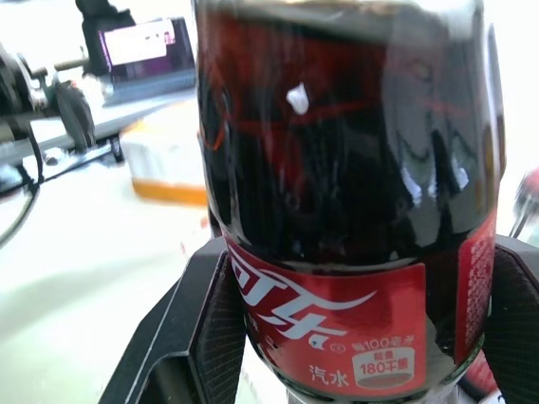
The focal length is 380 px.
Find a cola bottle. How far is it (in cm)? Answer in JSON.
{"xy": [351, 284], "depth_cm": 5.5}
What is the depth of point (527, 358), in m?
0.065
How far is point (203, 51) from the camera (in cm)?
6.2
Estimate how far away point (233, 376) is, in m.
0.073
